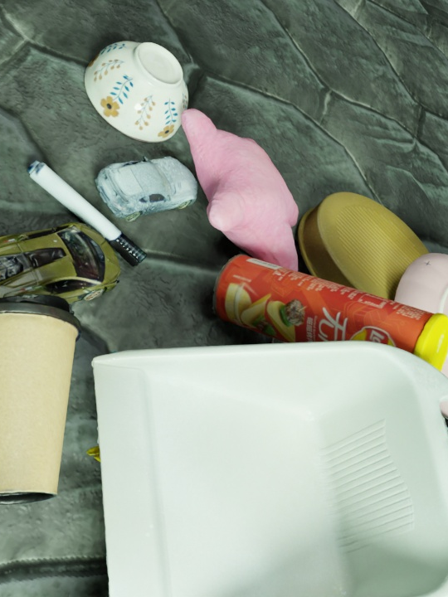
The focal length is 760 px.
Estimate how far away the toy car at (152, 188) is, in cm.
75.5
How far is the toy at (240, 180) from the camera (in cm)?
81.0
